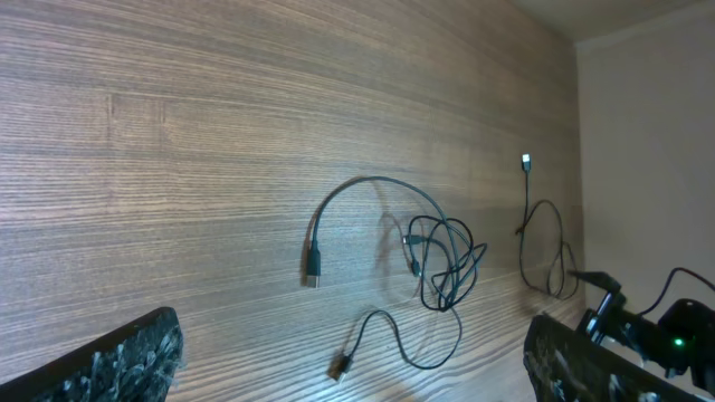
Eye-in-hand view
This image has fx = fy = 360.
Operator question: is the small plug @ (314, 252) to the gripper's left in this view? (yes/no)
Answer:
Yes.
How far does the hand need to go straight ahead to be even with the small plug @ (314, 252)?
Answer:
Estimated 25.0 cm.
